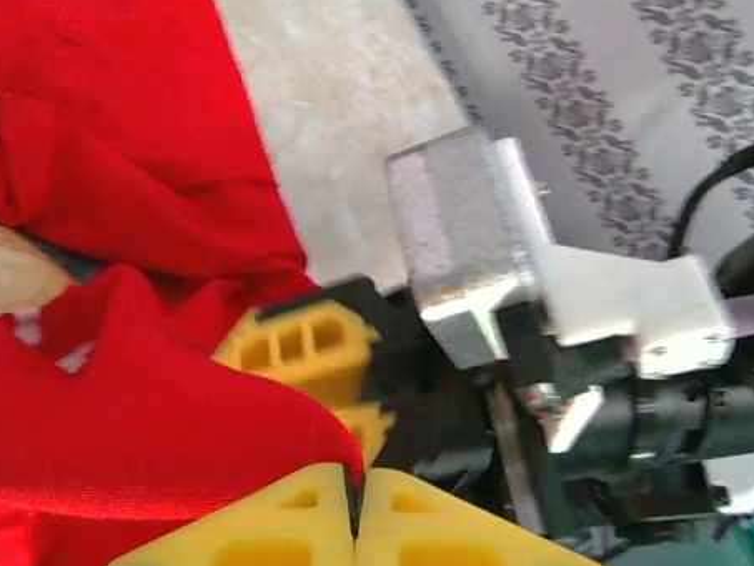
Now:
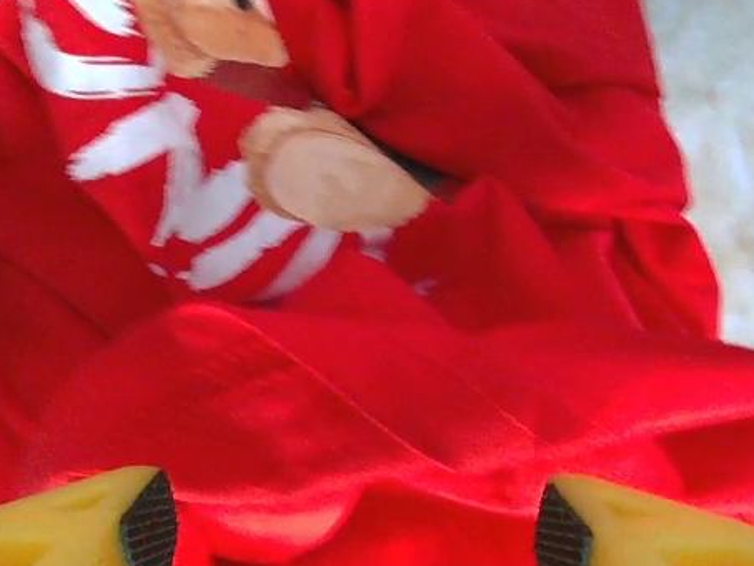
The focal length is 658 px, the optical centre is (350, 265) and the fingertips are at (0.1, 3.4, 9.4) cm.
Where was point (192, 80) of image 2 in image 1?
out of view
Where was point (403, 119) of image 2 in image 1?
[59, 224]
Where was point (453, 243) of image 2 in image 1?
[84, 314]
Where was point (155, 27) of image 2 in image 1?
out of view
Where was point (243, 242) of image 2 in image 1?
out of view
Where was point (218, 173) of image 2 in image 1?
out of view
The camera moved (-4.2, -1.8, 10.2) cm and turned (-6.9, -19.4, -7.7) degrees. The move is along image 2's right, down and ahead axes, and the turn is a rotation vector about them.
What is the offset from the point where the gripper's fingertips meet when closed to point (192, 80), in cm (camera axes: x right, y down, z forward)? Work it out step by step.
Same point in image 1: out of view, so can't triangulate
Estimated depth ≈ 20.2 cm
Right of the camera = (x - centre x) * depth / focal length = (192 - 350) * 20.2 / 658 = -4.9 cm
Down from the camera = (y - centre y) * depth / focal length = (80 - 265) * 20.2 / 658 = -5.7 cm
Offset = (right, down, depth) - fingertips = (-4.9, -5.7, 20.2) - (0.1, 3.4, 9.4) = (-5.0, -9.1, 10.8) cm
Would closing now pinch that exact spot? no
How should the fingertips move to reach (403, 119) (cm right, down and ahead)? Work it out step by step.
Same point in image 1: (59, 224)
Lens distortion: small
With the camera's turn undone = (59, 224) rotated by (6.9, 19.4, 7.7) degrees = (308, 128)
Shift in x = 308 - 403 = -95 px
Pixels from centre = 308 - 350 = -42 px
Depth = (focal length * move right - pixels from centre * move ahead) / shift = (658 * (-4.2) - (-42) * 10.2) / (-95) = (-2763.6 - (-428.4)) / (-95) = -2335.2 / (-95) = 24.6 cm
Right of the camera = (x - centre x) * depth / focal length = (403 - 350) * 24.6 / 658 = 2.0 cm
Down from the camera = (y - centre y) * depth / focal length = (119 - 265) * 24.6 / 658 = -5.5 cm
Offset = (right, down, depth) - fingertips = (2.0, -5.5, 24.6) - (0.1, 3.4, 9.4) = (1.9, -8.9, 15.2) cm
Would closing now pinch that exact spot? no
